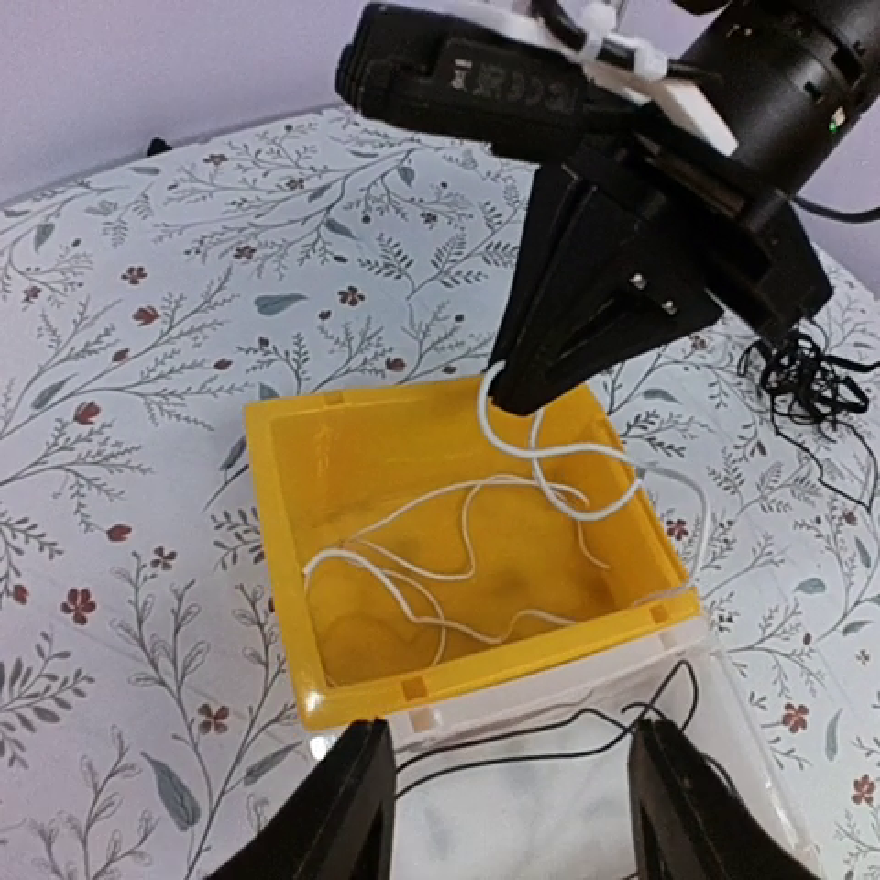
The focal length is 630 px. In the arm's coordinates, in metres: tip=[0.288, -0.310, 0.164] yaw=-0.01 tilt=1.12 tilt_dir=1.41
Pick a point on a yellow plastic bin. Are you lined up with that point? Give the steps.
Yellow plastic bin: at (340, 459)
Where the gripper would land, going straight down: (398, 799)
Offset right in the picture ≈ -0.039 m
Offset up in the picture ≈ 0.129 m
Picture right, in the arm's axes = (cos(yaw), sin(yaw)) = (cos(-0.01), sin(-0.01)) = (1.000, -0.010)
Picture up, in the arm's axes = (-sin(yaw), cos(yaw)) = (0.010, 1.000)
Move = offset right × picture right + offset up × picture up = -0.039 × (1.000, -0.010) + 0.129 × (0.010, 1.000) = (-0.038, 0.129) m
Target = tip + move = (0.288, -0.310) + (-0.038, 0.129) = (0.250, -0.181) m
Length of the move = √((-0.038)² + 0.129²) = 0.134 m
Lined up (within 0.02 m)? 0.134 ≥ 0.02, so no
